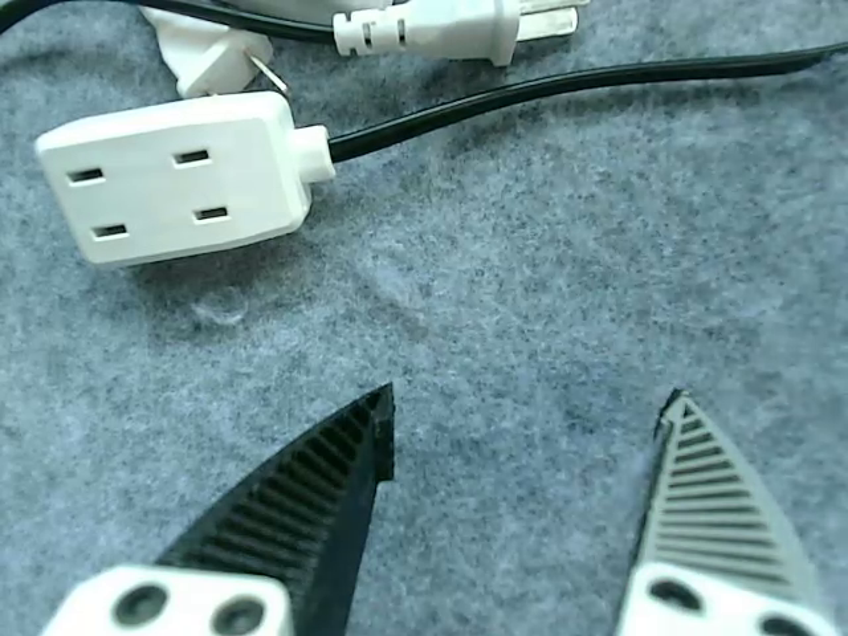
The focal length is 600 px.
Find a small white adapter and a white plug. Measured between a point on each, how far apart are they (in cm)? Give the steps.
Small white adapter: at (202, 175), depth ~ 15.5 cm
White plug: at (455, 29), depth ~ 16.8 cm
Offset across the image ~ 7.9 cm
Depth offset = 16.8 - 15.5 = 1.3 cm
Distance = sqrt(offset across the image**2 + depth offset**2) = sqrt(7.9**2 + 1.3**2) = 8.0 cm
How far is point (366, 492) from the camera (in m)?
0.12
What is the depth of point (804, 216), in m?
0.18
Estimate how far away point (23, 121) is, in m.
0.20
